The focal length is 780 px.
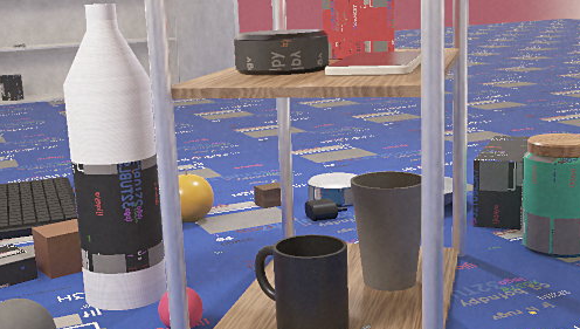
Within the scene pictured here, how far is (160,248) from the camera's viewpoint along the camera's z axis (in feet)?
2.712

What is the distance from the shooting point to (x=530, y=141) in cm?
91.5

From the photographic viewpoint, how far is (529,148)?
91.6 centimetres

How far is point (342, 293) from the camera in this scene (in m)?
0.700

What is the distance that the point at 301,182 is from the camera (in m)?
1.323

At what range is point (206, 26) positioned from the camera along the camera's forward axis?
2527 millimetres

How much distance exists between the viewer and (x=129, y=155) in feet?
2.548

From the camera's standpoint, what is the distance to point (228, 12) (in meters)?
2.384
